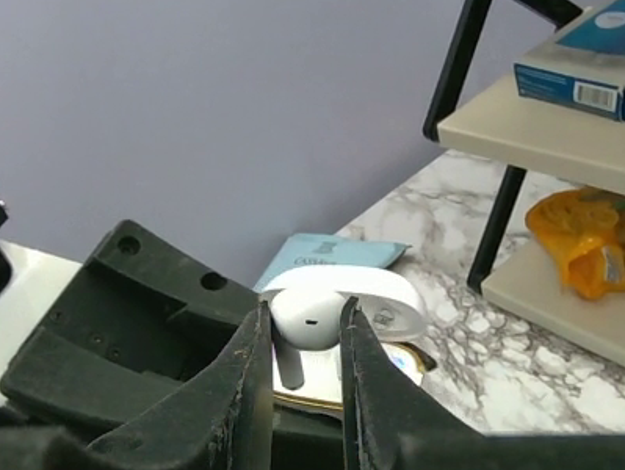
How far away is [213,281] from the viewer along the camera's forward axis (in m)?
0.22

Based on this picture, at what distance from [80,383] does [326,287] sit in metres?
0.09

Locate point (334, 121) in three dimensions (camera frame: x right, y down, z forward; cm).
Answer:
(3.1, -16.0, 87.2)

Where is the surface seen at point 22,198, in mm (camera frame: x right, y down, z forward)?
(-323, -41, 696)

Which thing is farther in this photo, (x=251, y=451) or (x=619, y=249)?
(x=619, y=249)

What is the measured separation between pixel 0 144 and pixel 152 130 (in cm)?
16.5

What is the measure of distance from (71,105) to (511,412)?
56.3cm

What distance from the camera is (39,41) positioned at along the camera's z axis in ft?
2.14

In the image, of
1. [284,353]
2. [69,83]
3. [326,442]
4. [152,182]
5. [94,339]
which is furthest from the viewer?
[152,182]

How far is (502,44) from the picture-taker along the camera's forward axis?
0.90 meters

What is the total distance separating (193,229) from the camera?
0.82 metres

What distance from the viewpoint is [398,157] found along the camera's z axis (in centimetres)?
95.4

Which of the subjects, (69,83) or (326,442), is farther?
(69,83)

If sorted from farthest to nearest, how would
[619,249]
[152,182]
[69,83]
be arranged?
[152,182]
[69,83]
[619,249]

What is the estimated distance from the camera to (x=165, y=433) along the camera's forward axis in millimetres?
79

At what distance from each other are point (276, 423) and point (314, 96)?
0.71 metres

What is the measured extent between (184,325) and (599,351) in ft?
1.57

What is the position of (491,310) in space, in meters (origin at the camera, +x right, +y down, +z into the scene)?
(0.198, 0.084, 0.674)

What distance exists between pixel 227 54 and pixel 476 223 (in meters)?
0.38

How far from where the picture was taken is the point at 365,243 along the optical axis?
0.79m

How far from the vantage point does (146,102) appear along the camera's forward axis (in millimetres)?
730

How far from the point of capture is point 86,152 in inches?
28.12

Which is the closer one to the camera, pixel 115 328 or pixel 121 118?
pixel 115 328
